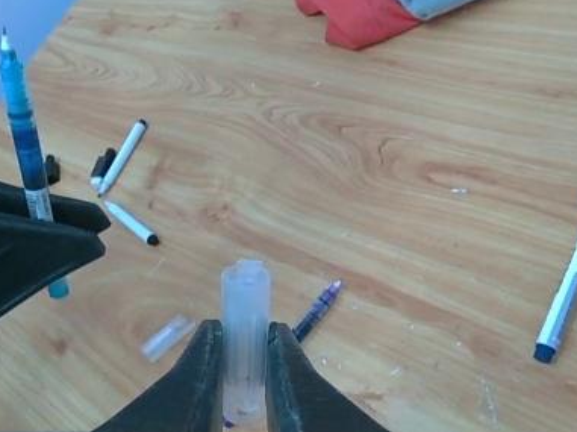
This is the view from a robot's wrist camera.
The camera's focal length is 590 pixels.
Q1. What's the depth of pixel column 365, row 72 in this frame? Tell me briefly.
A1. About 48.5 centimeters.

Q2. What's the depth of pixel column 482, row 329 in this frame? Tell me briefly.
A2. About 34.3 centimeters.

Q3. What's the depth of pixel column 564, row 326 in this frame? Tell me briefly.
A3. About 32.2 centimeters.

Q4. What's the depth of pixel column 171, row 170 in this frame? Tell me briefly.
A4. About 52.1 centimeters.

